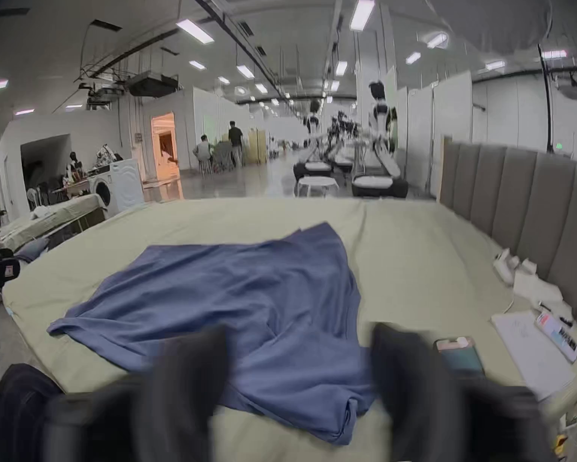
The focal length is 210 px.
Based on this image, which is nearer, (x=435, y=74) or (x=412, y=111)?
(x=412, y=111)

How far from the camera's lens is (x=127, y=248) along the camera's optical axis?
632mm

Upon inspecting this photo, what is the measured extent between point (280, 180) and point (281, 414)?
4652mm

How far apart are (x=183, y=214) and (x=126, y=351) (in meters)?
0.81

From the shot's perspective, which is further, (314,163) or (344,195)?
(314,163)

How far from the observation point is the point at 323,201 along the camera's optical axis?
1.07 metres

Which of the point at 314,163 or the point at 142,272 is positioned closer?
the point at 142,272

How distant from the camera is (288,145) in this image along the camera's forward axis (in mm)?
7417

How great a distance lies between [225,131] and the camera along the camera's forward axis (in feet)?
24.45

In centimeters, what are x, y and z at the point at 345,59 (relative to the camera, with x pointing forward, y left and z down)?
(572.5, -190.6, -598.5)

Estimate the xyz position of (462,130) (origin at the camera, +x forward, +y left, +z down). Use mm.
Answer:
(1854, -2110, -1252)

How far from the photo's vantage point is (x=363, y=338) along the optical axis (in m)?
0.29

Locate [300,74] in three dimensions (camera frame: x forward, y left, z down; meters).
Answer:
(6.886, -0.413, -6.049)

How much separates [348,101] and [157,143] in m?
7.37

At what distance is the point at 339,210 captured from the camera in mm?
923

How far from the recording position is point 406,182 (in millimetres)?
2377

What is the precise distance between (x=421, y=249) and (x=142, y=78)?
770.4 cm

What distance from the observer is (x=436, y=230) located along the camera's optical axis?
2.170ft

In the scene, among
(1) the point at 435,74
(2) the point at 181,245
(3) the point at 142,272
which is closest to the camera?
(3) the point at 142,272

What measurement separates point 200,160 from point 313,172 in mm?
4402

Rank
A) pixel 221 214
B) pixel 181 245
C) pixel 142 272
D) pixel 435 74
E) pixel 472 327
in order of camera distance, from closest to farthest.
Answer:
pixel 472 327 < pixel 142 272 < pixel 181 245 < pixel 221 214 < pixel 435 74

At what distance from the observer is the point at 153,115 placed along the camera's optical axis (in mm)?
6225

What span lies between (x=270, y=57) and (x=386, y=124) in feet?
24.27
